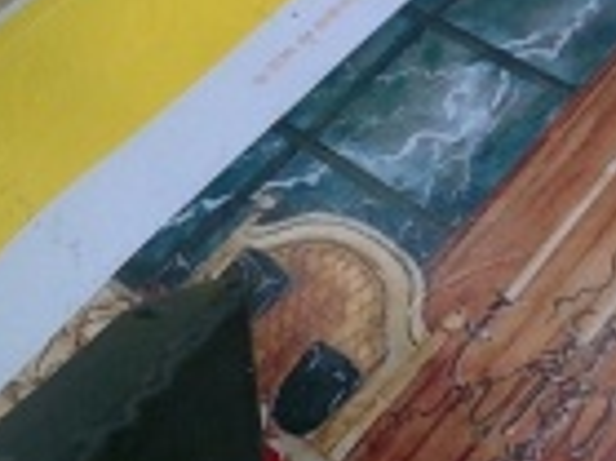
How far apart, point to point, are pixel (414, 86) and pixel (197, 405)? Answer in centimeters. Roughly 6 cm.
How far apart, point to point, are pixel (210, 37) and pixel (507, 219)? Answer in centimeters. Roughly 6 cm.
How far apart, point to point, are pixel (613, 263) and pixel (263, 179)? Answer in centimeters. Roughly 5 cm.
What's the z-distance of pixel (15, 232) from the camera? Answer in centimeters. The camera is 13 cm from pixel (15, 232).
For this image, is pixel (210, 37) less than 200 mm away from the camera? Yep.
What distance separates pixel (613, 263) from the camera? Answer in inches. The camera is 4 in from pixel (613, 263).
